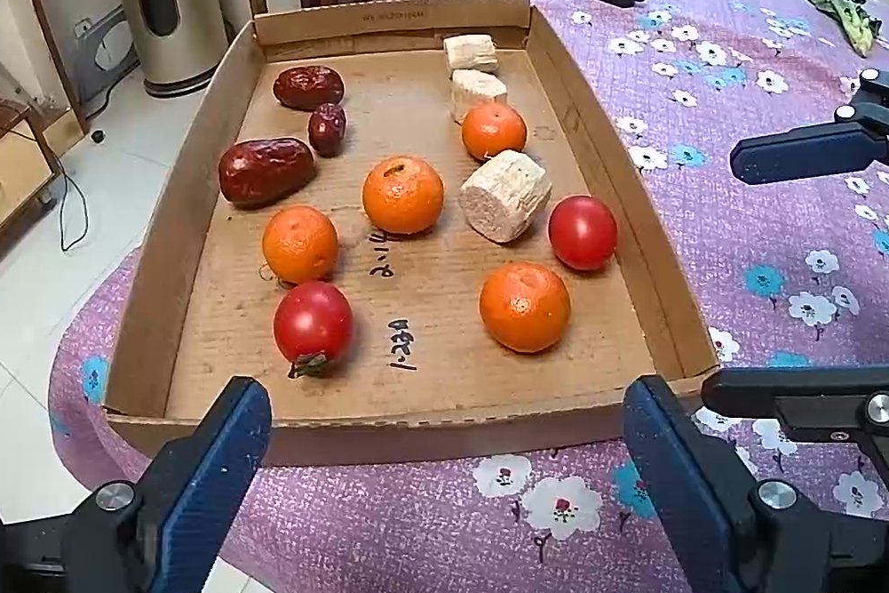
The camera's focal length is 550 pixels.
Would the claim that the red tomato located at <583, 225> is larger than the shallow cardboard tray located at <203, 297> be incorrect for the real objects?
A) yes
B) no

A

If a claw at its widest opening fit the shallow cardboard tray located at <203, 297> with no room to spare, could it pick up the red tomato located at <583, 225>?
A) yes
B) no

A

